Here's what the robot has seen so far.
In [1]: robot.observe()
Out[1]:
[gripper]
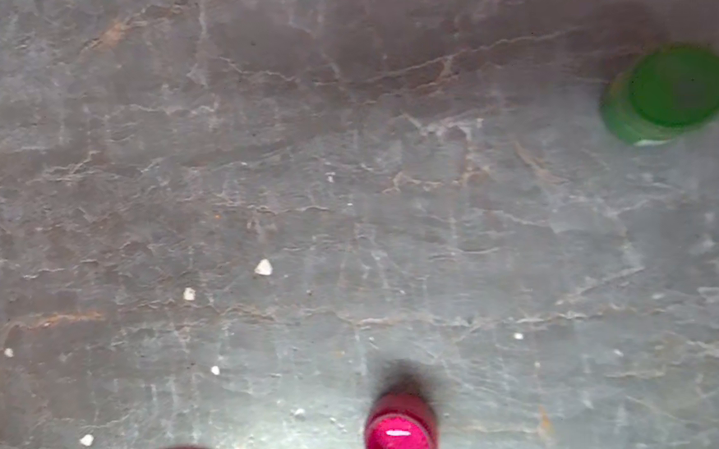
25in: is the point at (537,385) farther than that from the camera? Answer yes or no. No
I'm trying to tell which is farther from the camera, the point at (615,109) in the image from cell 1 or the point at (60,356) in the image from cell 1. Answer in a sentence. It would be the point at (60,356) in the image from cell 1.
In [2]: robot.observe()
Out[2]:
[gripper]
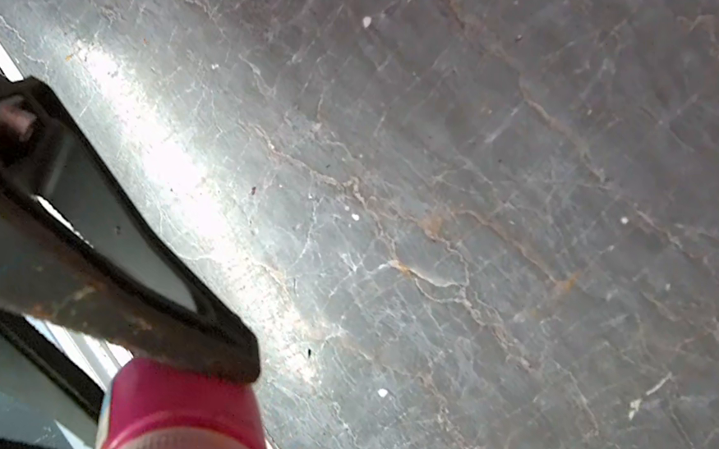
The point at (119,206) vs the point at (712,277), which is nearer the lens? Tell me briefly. the point at (119,206)
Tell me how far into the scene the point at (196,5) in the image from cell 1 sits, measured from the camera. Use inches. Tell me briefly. Roughly 12.4in from the viewpoint.
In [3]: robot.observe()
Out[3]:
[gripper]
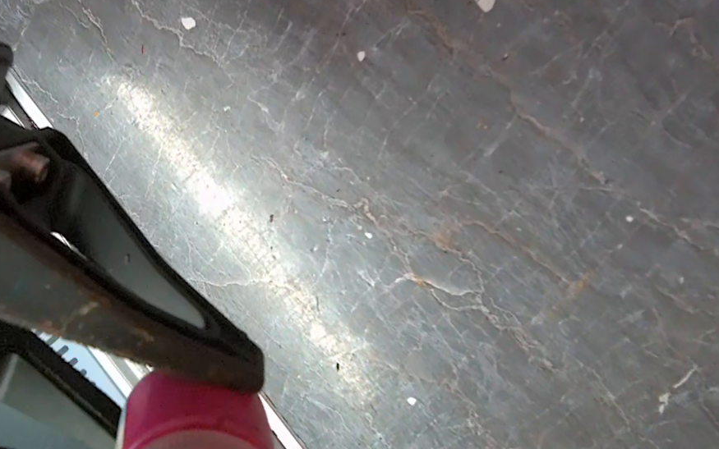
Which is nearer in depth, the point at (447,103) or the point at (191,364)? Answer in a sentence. The point at (191,364) is nearer.
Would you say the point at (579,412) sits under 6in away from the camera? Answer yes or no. No
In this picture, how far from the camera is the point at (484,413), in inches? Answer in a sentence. It's about 14.4in away.
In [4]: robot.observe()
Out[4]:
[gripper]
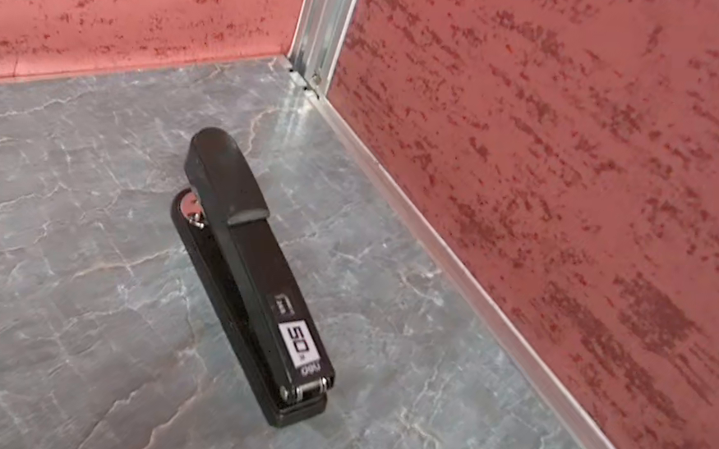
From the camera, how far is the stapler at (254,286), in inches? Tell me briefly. 10.5in or so.
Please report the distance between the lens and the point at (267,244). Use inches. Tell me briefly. Maybe 11.1in.
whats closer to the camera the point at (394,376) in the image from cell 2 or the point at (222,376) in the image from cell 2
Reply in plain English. The point at (222,376) in the image from cell 2, I think.
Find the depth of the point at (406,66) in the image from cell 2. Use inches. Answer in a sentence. I'd estimate 11.8in.
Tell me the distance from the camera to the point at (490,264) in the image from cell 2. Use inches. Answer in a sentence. I'd say 12.9in.
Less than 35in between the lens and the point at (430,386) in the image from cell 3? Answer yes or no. Yes
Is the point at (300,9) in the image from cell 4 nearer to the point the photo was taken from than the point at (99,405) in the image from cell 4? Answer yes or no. No
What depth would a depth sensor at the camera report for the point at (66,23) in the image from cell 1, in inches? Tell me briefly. About 12.8in.
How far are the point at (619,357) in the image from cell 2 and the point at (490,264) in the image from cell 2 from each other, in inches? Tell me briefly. Roughly 3.1in in a straight line.
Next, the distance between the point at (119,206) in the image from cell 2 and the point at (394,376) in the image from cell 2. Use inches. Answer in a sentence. They're about 10.0in apart.
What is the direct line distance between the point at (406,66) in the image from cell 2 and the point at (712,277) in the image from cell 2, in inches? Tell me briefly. approx 6.9in
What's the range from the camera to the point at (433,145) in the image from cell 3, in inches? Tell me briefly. About 12.9in.
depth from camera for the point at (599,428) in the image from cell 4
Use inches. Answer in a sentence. The point at (599,428) in the image from cell 4 sits about 15.9in away.
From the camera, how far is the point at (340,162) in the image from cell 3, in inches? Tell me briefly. Estimated at 13.1in.
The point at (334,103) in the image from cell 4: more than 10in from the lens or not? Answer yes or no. Yes
